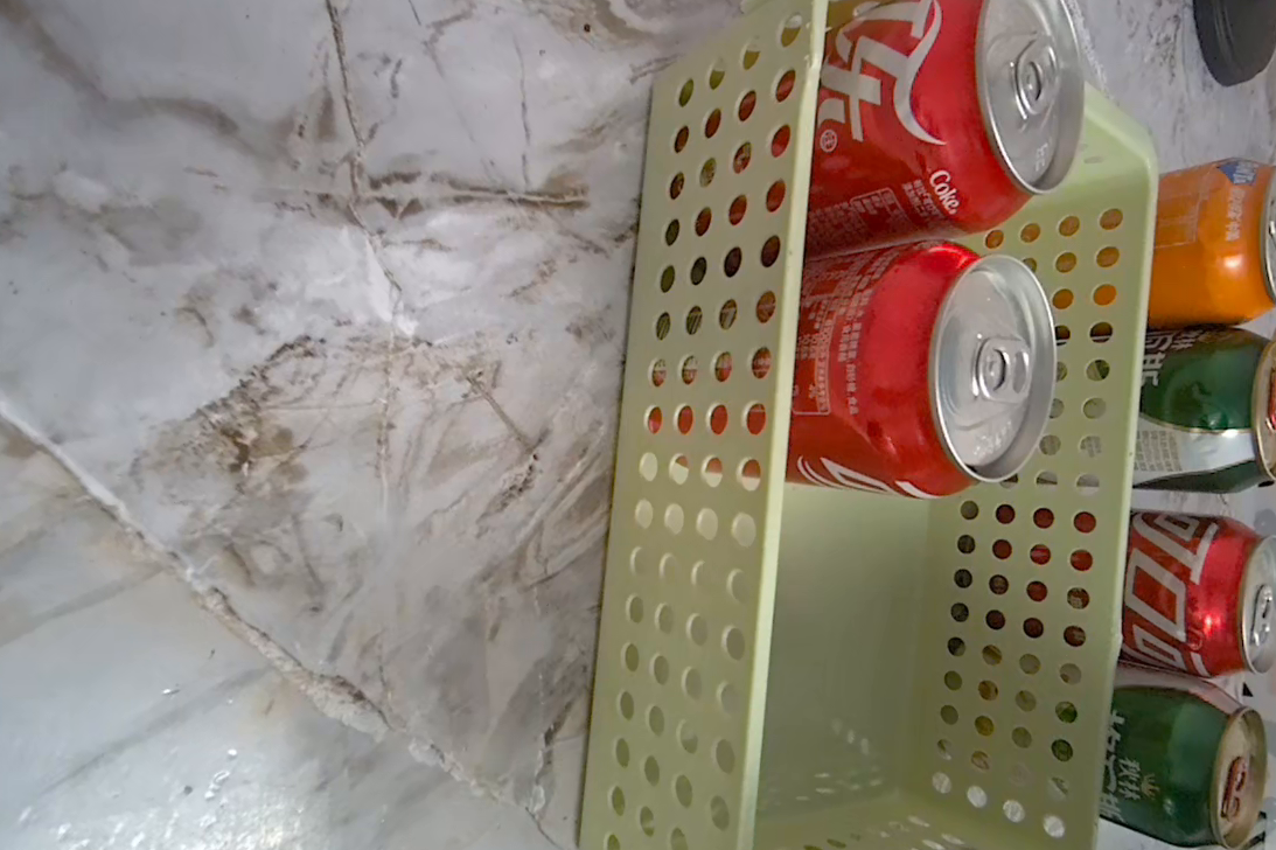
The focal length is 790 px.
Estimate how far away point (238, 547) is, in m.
0.217
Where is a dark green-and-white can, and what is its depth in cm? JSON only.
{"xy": [1220, 380], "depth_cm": 31.9}
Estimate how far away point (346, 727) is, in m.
0.235
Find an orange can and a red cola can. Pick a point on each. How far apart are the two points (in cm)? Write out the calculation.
Orange can: at (1235, 214), depth ≈ 31.2 cm
Red cola can: at (948, 131), depth ≈ 20.3 cm
Gap in the image plane ≈ 16.9 cm
Depth gap = 31.2 − 20.3 = 10.9 cm
Distance = √(gap in the image plane² + depth gap²) = √(16.9² + 10.9²) = 20.1 cm
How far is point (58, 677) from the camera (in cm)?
19.5
